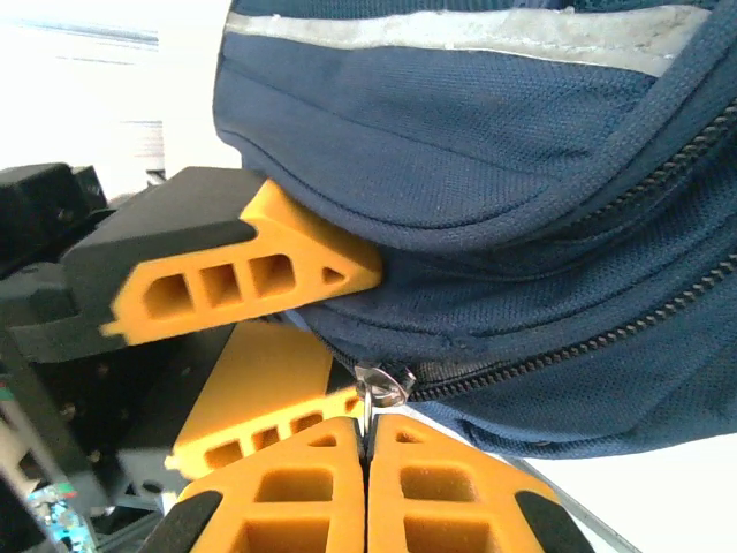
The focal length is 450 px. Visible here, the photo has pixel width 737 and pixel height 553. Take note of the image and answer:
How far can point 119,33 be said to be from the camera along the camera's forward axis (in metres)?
0.56

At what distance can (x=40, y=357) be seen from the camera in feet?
0.33

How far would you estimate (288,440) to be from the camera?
79 millimetres

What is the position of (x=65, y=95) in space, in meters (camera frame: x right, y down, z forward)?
(-0.382, -0.226, 0.557)

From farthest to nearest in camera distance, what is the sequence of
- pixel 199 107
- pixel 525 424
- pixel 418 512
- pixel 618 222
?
pixel 199 107 > pixel 525 424 > pixel 618 222 > pixel 418 512

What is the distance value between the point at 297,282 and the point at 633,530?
241 mm

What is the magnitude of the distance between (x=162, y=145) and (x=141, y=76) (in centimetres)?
9.7

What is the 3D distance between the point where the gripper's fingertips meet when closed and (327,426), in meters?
0.01

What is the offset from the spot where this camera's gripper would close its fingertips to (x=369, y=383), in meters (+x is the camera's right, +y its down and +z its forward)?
(-0.001, -0.011, 0.008)

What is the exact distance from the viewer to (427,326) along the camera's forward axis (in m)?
0.10

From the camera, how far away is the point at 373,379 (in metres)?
0.10

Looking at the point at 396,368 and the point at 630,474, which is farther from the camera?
the point at 630,474

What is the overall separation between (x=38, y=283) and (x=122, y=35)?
0.61 meters

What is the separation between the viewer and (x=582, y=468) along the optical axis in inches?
9.78

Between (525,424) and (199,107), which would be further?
(199,107)

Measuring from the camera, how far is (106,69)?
572 millimetres

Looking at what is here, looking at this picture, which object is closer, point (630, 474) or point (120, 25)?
point (630, 474)

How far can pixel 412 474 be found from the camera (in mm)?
71

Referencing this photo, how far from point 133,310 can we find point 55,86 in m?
0.61

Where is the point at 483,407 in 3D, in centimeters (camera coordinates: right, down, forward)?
(2.9, 3.4, 11.7)

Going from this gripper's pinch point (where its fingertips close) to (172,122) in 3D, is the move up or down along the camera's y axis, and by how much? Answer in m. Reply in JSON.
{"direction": "up", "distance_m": 0.227}

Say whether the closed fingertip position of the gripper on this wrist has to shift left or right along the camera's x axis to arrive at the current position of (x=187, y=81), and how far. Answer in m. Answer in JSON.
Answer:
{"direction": "left", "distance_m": 0.208}

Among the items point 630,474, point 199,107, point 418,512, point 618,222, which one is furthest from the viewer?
point 199,107

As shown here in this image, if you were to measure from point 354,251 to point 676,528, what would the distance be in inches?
8.98

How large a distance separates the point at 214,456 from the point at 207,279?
49 mm

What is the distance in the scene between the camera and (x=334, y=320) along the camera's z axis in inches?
4.21

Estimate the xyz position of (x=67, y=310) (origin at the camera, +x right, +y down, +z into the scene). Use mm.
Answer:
(-65, 8, 96)
